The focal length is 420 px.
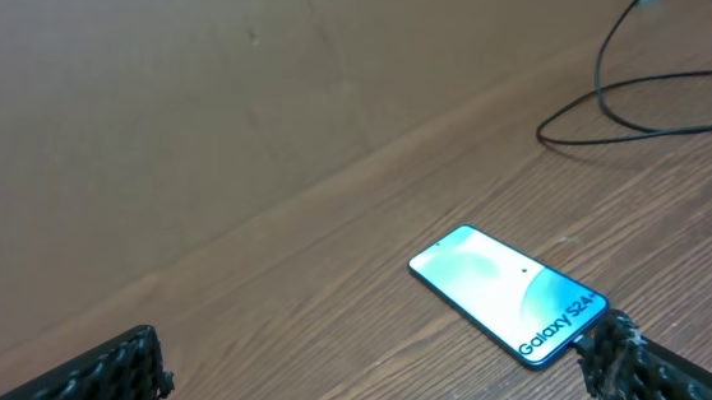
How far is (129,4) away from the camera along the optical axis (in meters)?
0.508

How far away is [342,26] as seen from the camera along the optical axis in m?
0.619

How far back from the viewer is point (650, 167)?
1.282 ft

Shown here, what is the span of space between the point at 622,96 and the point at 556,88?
112mm

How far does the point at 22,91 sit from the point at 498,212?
555 mm

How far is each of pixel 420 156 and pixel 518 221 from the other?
232mm

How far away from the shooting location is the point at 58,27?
1.594 feet

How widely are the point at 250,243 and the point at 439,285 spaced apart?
30.0cm

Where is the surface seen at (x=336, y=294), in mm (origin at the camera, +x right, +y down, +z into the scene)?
(-19, 92, 399)

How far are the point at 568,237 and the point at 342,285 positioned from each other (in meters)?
0.210

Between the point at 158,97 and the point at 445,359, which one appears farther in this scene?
the point at 158,97

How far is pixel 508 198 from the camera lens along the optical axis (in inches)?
17.08

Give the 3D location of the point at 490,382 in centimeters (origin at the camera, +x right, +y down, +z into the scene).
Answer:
(8.7, 11.9, 26.5)

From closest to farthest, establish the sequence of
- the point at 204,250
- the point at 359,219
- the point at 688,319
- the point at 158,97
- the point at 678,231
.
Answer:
the point at 688,319 < the point at 678,231 < the point at 359,219 < the point at 158,97 < the point at 204,250

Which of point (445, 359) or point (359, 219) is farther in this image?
point (359, 219)

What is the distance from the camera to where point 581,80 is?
24.67 inches

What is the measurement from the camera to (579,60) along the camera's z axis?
70.4 centimetres

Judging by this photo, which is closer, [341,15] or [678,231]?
[678,231]

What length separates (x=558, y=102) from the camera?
1.934 ft

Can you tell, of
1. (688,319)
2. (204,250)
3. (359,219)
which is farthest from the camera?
(204,250)

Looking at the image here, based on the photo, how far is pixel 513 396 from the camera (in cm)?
25.1

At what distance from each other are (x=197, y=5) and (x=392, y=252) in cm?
40.5

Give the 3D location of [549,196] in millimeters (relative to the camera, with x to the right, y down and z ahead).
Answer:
(194, -3, 410)
